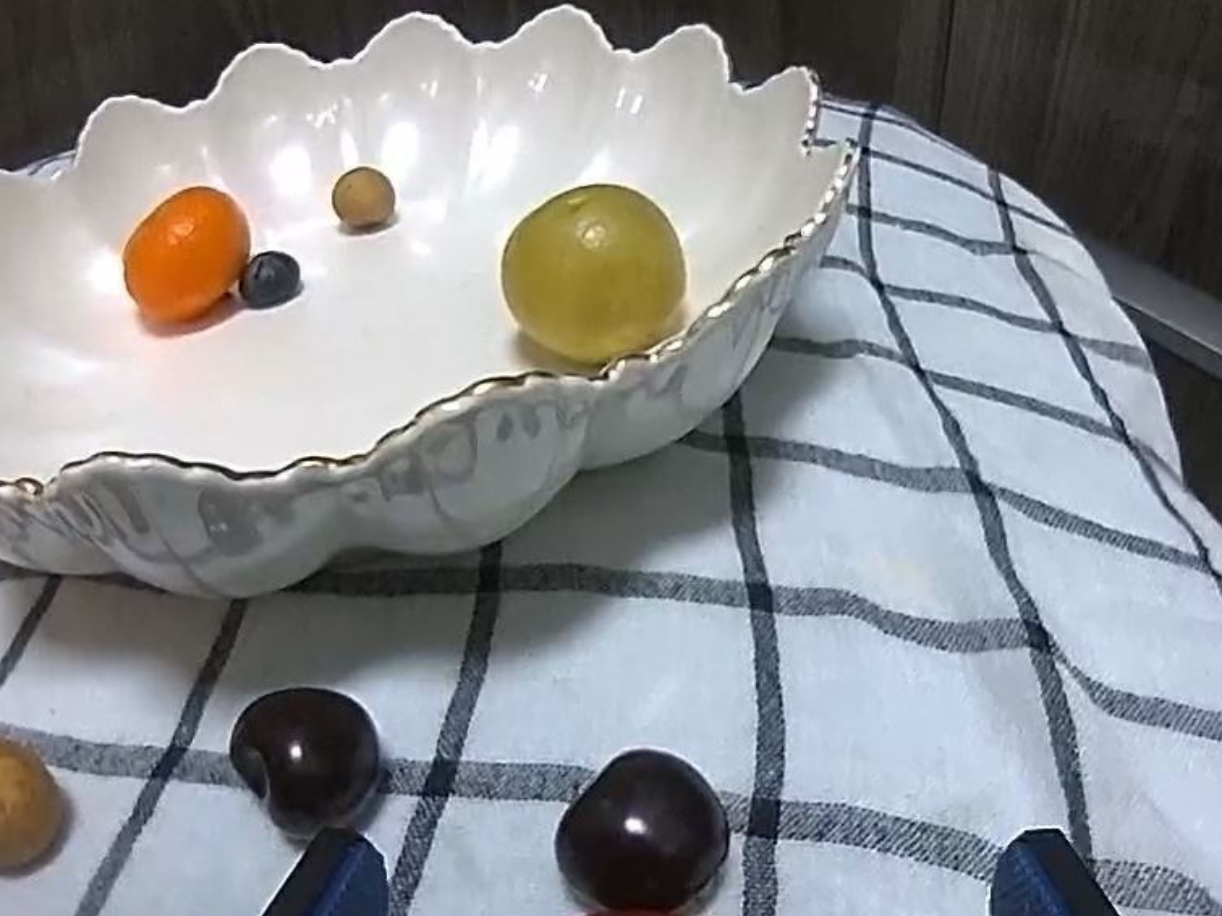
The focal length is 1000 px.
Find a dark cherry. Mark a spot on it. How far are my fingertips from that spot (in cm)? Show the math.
Where the fingertips would meet: at (697, 838), depth ≈ 12.9 cm
Dark cherry: at (643, 842), depth ≈ 15.1 cm
Forward = object depth − fingertip depth = 15.1 − 12.9 = 2.2 cm
Right of the fingertips ≈ -0.8 cm
Down from the fingertips ≈ 0.7 cm
Distance = √(forward² + right² + down²) = √(2.2² + (-0.8)² + 0.7²) = 2.4 cm
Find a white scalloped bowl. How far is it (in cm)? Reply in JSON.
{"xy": [301, 382], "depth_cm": 26.6}
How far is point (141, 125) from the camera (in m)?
0.304
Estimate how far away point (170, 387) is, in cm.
26.7
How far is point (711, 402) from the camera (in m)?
0.204
